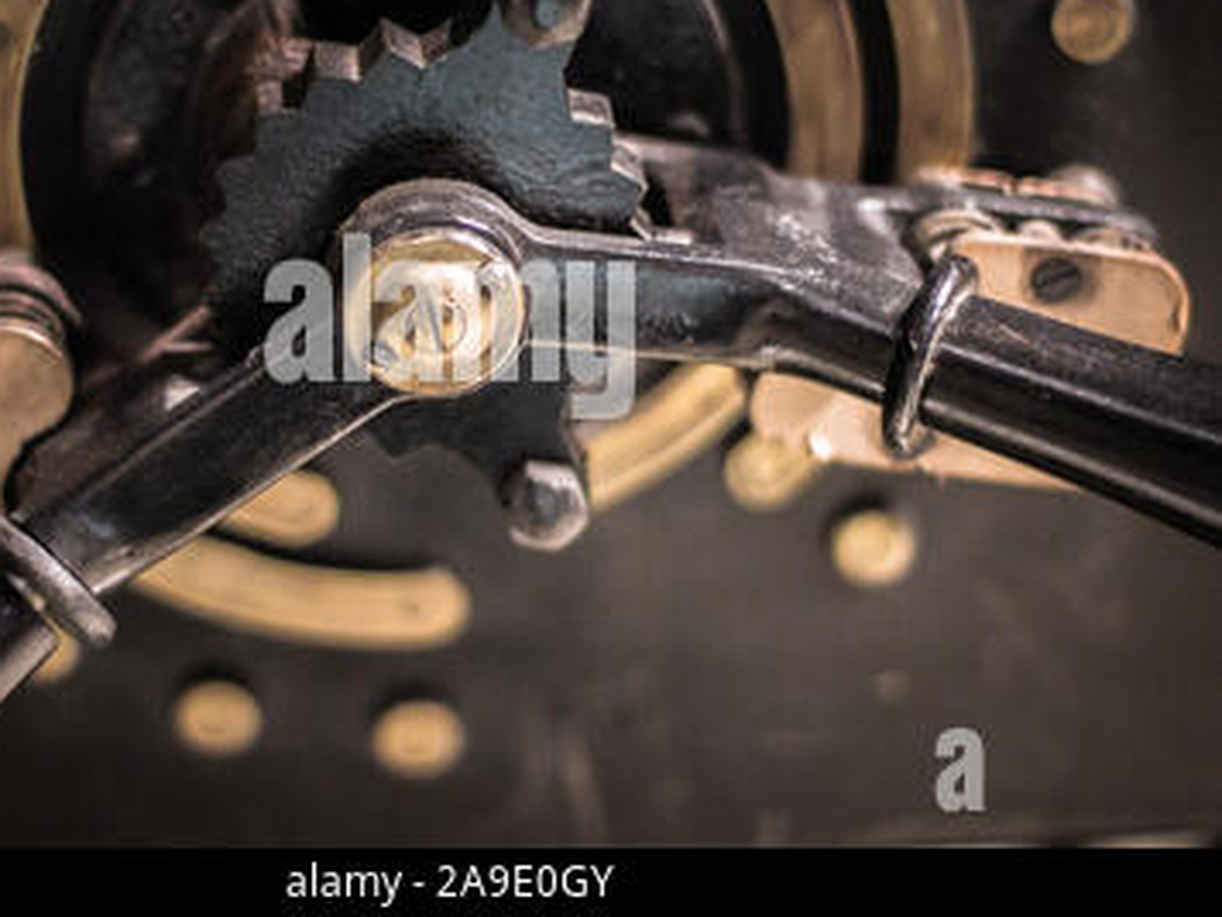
I'm wondering whether the brass nut at (x=437, y=314) is less wide than 4 centimetres.
Answer:
Yes.
Camera-to-brass nut at (x=437, y=314) range?
Answer:
About 41.8 centimetres.
Estimate the distance between the camera and the hexagonal nut at (x=547, y=1).
Answer:
About 42.3 centimetres.
